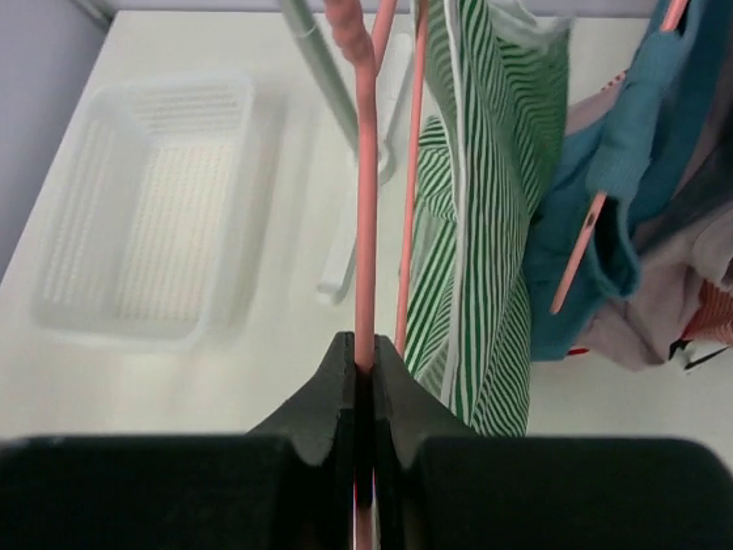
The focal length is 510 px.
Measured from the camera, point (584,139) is 547 mm away.
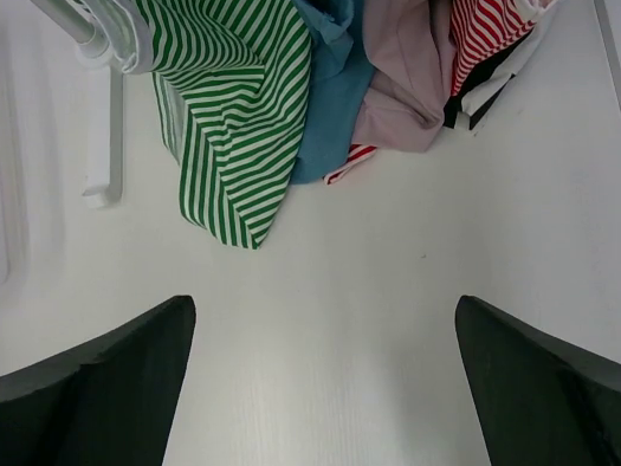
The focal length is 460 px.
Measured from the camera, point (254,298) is 441 mm away.
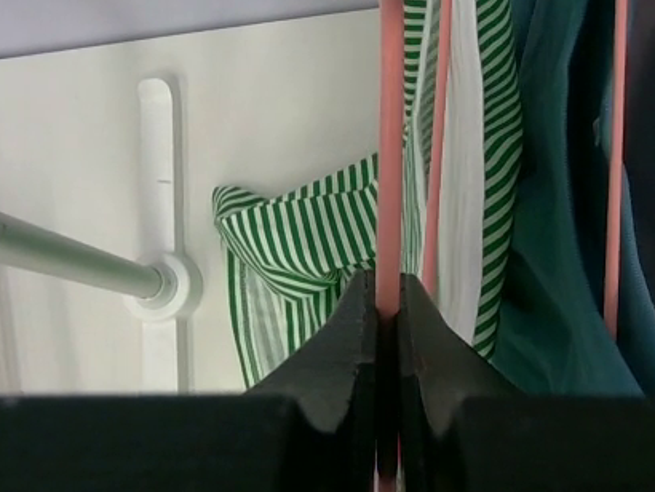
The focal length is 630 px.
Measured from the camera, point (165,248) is 531 mm away.
